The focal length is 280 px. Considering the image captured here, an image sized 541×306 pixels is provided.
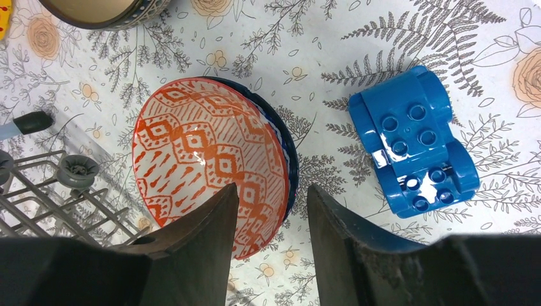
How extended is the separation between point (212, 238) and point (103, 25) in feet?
0.548

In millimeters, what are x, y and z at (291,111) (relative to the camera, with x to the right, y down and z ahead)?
(14, -35, 218)

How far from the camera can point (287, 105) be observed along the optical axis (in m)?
0.217

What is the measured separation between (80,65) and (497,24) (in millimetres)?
336

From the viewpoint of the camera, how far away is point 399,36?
186 mm

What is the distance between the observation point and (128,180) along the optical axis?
0.911ft

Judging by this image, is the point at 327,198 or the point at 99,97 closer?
the point at 327,198

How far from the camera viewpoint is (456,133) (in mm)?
190

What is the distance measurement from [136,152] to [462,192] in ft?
0.694

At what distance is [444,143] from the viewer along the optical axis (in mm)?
162

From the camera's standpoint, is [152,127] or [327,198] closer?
[327,198]

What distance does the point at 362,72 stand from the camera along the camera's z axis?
197 millimetres

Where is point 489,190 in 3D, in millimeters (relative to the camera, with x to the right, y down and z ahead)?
(153, 25, 193)

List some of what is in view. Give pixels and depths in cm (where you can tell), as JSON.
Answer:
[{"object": "blue block", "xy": [415, 150], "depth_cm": 16.7}, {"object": "red-patterned bowl", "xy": [210, 162], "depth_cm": 17.8}, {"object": "blue bowl", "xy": [288, 159]}]

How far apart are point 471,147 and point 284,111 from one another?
0.444ft

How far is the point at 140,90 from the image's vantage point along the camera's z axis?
24.9 centimetres

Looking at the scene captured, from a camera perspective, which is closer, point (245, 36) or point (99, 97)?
point (245, 36)

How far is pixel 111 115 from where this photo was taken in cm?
26.4
